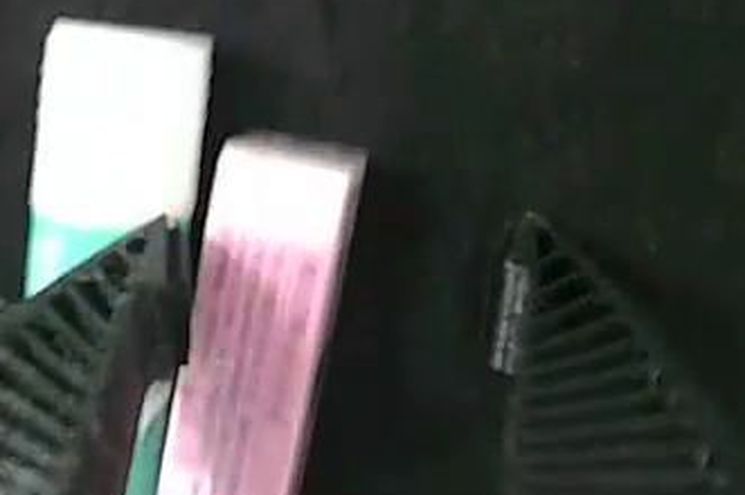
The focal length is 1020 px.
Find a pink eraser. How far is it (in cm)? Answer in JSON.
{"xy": [253, 428], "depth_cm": 12.6}
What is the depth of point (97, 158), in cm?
12.9
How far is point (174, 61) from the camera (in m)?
0.127
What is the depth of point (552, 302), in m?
0.112
